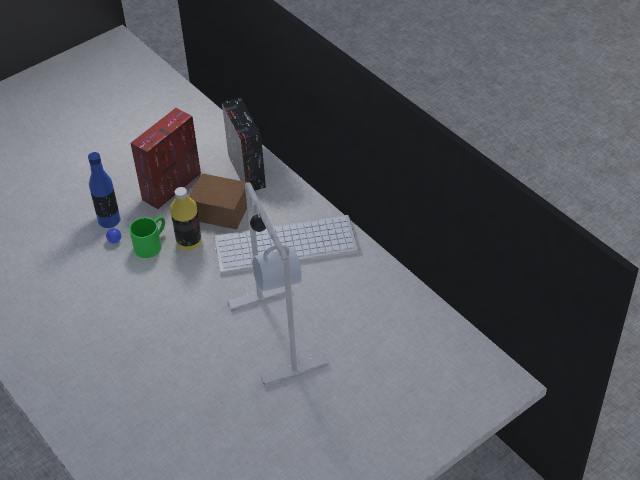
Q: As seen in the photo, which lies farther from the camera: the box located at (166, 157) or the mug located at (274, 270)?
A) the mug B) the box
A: B)
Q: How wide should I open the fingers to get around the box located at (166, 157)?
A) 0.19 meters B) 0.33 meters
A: A)
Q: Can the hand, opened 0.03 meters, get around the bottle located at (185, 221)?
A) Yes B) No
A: B)
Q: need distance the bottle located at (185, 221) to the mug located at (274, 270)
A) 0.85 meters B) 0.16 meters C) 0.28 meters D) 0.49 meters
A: D)
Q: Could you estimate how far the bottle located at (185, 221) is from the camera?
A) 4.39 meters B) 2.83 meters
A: B)
